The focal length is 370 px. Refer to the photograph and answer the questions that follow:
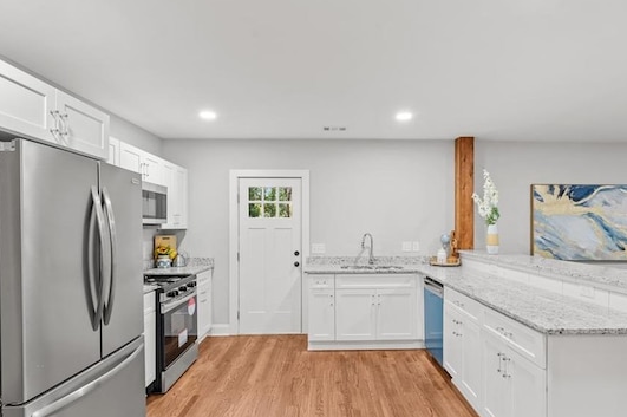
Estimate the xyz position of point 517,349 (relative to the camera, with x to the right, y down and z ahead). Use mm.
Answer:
(1144, 787, 1981)

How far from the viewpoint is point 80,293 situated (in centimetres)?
179

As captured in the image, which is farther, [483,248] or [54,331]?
[483,248]

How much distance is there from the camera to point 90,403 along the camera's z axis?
1.81 meters

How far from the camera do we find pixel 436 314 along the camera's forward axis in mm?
3531

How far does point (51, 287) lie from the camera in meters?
1.63

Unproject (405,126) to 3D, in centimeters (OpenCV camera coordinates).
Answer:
(103, -90, 410)

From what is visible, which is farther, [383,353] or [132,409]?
[383,353]

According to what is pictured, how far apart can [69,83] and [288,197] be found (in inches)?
99.0

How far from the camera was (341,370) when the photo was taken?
3453mm

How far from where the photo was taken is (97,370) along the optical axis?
1.88 m

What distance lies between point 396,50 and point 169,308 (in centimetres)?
268

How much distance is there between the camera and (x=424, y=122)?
3.91 metres

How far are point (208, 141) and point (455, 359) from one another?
375cm

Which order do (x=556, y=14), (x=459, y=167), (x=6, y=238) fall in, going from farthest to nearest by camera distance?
(x=459, y=167), (x=556, y=14), (x=6, y=238)

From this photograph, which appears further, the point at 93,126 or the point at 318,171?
the point at 318,171

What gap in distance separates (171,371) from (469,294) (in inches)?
101

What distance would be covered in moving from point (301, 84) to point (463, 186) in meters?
2.63

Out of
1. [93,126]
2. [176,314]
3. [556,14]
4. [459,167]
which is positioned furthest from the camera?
[459,167]

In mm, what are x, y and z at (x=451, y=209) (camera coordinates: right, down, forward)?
(1796, 20, 4707)

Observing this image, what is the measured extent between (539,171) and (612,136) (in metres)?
0.88

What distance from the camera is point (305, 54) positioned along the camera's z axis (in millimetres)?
2381

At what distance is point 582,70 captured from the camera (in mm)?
2559
